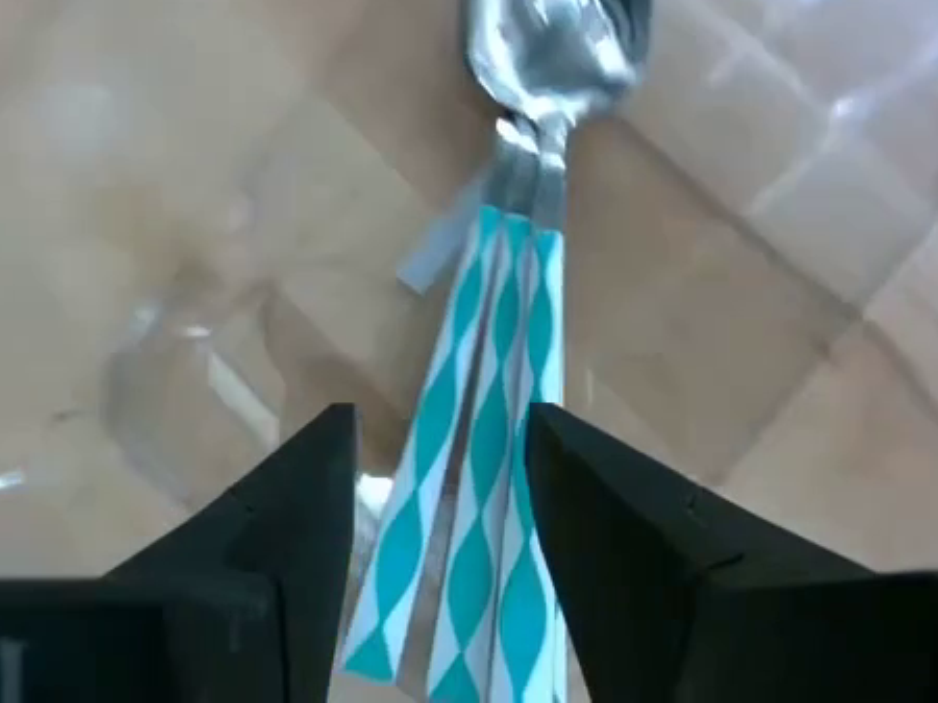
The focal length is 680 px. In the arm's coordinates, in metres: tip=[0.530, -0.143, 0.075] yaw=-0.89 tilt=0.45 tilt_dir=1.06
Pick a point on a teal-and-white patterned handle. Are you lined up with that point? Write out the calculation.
Teal-and-white patterned handle: at (528, 633)
Spot straight below the gripper: (475, 411)
Offset right in the image ≈ 0.012 m
Offset up in the image ≈ -0.051 m
Image right, in the arm's axes = (cos(yaw), sin(yaw)) = (cos(-0.89), sin(-0.89)) = (0.629, -0.777)
Image up, in the arm's axes = (-sin(yaw), cos(yaw)) = (0.777, 0.629)
Move = offset right × image right + offset up × image up = 0.012 × (0.629, -0.777) + (-0.051) × (0.777, 0.629) = (-0.032, -0.041) m
Target = tip + move = (0.530, -0.143) + (-0.032, -0.041) = (0.498, -0.184) m
Distance to move = √((-0.032)² + (-0.041)²) = 0.052 m
Lined up (within 0.02 m)? 0.052 ≥ 0.02, so no
